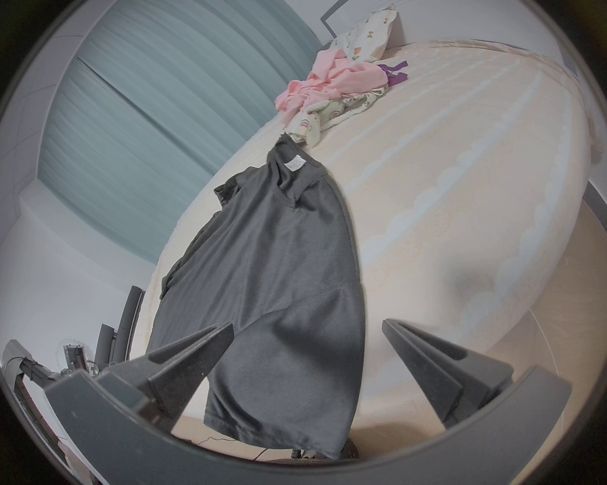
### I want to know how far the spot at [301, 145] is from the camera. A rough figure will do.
0.30 metres

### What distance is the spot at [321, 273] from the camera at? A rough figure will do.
0.13 metres

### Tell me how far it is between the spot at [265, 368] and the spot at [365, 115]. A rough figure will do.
0.37 metres

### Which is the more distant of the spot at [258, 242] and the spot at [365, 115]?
the spot at [365, 115]

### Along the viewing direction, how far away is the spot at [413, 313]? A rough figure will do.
0.08 metres

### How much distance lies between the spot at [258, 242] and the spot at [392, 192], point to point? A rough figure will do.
0.15 metres

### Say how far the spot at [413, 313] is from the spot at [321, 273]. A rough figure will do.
0.07 metres

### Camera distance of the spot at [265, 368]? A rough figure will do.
0.11 metres

